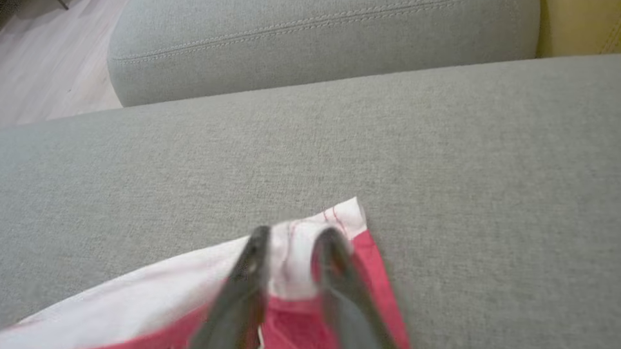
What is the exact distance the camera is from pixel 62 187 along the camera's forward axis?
252 millimetres

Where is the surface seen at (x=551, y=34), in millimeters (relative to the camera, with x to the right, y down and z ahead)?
(242, -140, 342)

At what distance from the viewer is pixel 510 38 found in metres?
0.36

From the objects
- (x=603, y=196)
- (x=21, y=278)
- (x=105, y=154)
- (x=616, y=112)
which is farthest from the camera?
(x=105, y=154)

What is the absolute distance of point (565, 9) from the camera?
1.034 ft

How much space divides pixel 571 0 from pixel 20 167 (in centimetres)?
54.2

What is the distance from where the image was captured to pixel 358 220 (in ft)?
0.54

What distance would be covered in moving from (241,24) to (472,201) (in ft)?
1.10

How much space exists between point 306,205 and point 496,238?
0.09 m

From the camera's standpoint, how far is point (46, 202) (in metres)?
0.25

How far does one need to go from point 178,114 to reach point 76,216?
0.374ft

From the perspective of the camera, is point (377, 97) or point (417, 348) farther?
point (377, 97)

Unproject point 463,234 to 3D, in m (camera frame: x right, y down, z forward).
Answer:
(0.071, 0.028, 0.150)

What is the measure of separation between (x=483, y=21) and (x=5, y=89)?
6.008ft

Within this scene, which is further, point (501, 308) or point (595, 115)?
point (595, 115)

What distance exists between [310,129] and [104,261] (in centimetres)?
16.1

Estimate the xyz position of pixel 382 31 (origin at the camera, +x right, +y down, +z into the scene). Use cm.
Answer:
(7.5, -14.9, 35.3)

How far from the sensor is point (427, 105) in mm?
207

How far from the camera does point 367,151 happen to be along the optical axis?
193mm

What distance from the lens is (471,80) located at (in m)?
0.21

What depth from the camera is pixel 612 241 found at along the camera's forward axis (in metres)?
0.14

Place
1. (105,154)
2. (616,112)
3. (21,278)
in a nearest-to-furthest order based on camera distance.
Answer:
(616,112)
(21,278)
(105,154)

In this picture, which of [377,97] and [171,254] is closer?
[171,254]
